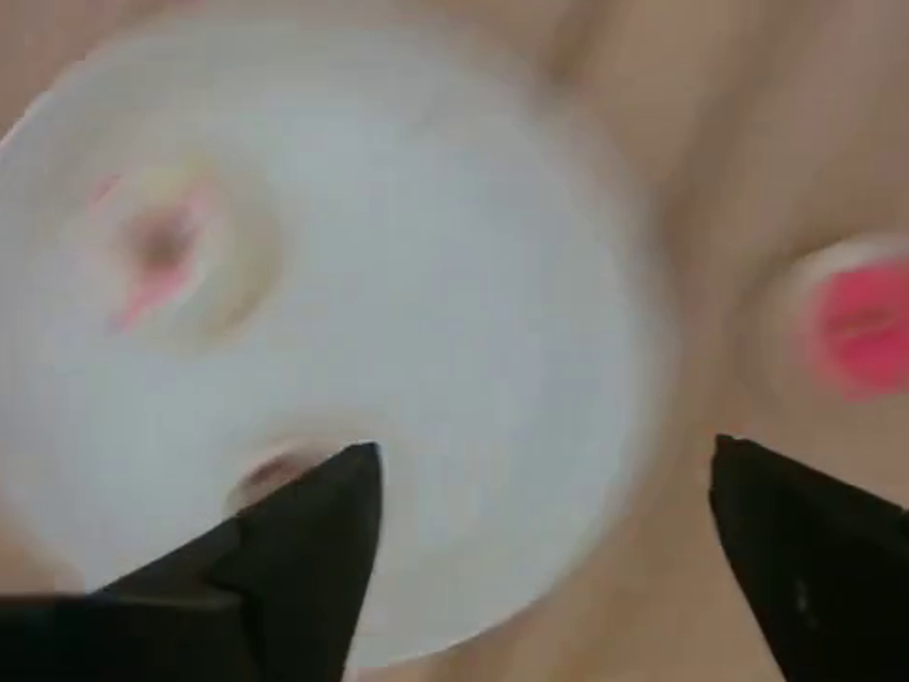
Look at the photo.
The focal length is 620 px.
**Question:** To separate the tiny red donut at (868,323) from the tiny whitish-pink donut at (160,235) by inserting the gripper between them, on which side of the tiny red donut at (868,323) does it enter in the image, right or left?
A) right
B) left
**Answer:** B) left

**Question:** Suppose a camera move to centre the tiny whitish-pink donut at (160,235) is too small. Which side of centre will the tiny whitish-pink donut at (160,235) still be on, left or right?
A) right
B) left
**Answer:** B) left

